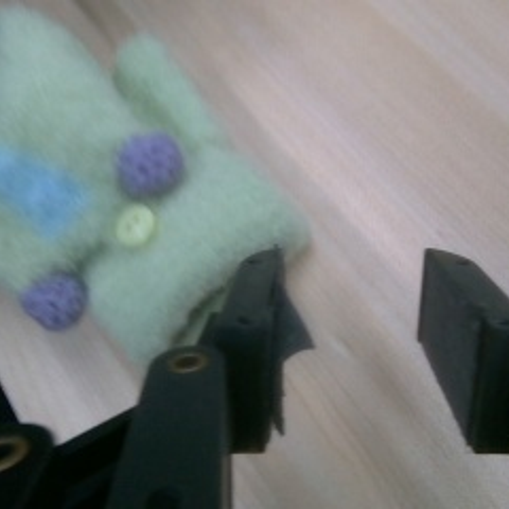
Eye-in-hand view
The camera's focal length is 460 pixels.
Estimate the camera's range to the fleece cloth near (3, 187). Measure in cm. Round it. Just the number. 12
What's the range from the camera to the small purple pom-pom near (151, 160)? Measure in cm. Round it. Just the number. 11
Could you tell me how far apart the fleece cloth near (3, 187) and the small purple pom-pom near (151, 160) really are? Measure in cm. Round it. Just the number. 4
